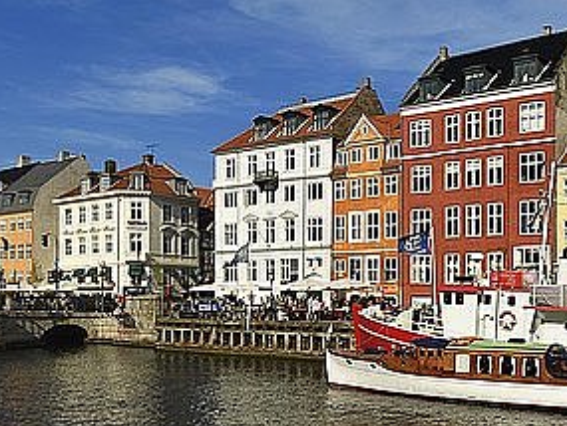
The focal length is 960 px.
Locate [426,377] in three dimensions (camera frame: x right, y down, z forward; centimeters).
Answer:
(672, 769, 4484)

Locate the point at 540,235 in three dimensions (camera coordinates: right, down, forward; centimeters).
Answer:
(1681, 154, 6168)

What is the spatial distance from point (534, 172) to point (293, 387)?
23319mm

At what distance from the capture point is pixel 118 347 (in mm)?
79295

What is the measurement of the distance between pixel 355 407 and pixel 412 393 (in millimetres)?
3310

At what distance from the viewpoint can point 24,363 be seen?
222 ft

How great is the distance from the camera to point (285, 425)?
4027 cm

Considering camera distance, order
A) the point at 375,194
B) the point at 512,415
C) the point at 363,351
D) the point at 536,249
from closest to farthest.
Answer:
the point at 512,415, the point at 363,351, the point at 536,249, the point at 375,194

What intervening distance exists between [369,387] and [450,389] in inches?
202

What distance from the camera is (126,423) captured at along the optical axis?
42429mm

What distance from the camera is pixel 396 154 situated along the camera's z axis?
7323 cm

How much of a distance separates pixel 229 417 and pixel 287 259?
124ft

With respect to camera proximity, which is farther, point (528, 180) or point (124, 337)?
point (124, 337)

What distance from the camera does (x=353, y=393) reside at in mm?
48199

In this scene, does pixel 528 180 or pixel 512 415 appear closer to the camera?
pixel 512 415

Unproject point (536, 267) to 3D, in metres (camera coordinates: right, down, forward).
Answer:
(15.86, 3.48, 59.20)

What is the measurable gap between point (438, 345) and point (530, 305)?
4.84m

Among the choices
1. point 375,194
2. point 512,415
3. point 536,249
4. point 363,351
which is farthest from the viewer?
point 375,194

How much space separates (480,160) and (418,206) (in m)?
6.32

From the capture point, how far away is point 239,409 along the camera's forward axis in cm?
4494

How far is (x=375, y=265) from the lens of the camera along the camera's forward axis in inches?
2866

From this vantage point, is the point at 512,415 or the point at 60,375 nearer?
the point at 512,415

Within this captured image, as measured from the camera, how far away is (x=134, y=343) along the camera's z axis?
7958 cm
